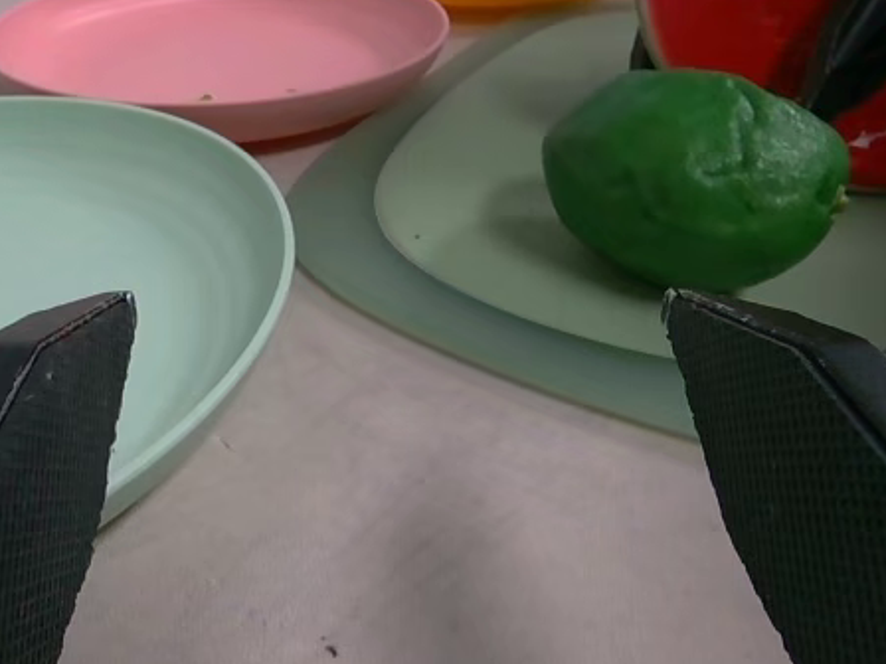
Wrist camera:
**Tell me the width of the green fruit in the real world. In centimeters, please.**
6.1

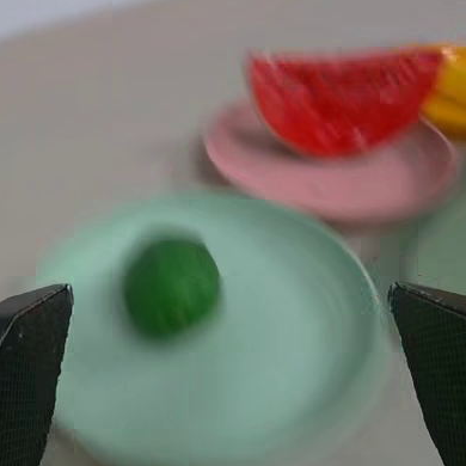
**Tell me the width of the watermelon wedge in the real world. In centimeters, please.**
7.3

